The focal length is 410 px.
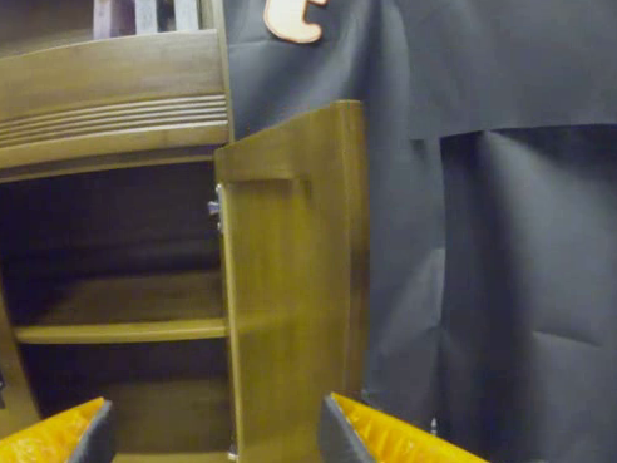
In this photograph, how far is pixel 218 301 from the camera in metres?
0.52

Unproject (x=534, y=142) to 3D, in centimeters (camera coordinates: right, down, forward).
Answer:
(52.0, -22.4, 78.0)

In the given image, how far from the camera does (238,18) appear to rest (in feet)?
2.91

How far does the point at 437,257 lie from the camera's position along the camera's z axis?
111.1 centimetres

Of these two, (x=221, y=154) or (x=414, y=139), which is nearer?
(x=221, y=154)

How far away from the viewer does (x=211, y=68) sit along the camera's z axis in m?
0.38

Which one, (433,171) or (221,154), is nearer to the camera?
(221,154)

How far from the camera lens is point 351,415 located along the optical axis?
131 millimetres

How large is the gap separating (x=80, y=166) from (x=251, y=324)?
0.25m

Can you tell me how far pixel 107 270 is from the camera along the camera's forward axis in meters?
0.69

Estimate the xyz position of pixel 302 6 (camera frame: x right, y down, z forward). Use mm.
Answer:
(24, -682, 930)

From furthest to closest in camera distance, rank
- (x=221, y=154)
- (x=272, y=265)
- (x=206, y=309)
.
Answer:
(x=206, y=309) → (x=221, y=154) → (x=272, y=265)

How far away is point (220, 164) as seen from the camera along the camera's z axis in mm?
367

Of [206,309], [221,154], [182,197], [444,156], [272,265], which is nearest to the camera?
[272,265]

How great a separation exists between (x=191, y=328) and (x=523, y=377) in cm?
82.4

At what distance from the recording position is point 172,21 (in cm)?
59.6

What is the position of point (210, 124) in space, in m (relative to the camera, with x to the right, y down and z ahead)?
(-0.095, -0.123, 0.383)

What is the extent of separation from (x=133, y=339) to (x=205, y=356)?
42.5 centimetres

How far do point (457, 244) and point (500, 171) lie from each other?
0.27 m

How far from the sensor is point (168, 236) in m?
0.73

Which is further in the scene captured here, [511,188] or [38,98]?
[511,188]

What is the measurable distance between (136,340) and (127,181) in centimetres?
41.3

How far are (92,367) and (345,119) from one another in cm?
83.4
